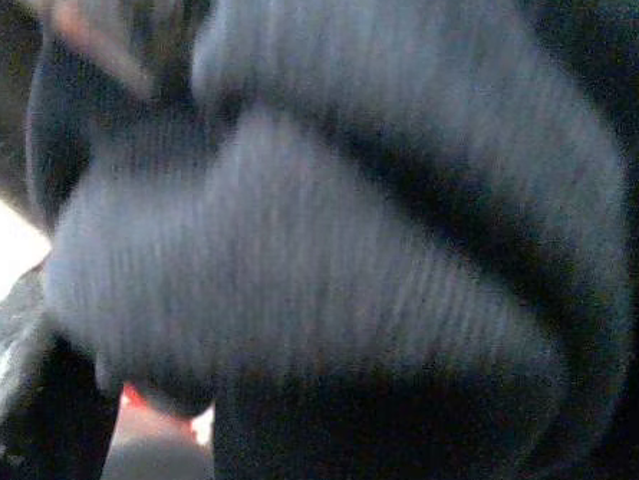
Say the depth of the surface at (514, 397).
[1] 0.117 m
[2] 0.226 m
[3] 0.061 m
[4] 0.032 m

3

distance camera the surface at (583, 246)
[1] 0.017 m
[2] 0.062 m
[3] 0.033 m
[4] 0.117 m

2

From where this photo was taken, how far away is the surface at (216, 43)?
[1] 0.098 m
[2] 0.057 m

2

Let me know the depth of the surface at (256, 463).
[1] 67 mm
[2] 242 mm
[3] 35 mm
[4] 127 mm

1

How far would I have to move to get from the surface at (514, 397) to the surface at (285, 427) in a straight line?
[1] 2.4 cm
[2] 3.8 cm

1

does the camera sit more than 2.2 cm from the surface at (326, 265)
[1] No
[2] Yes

2

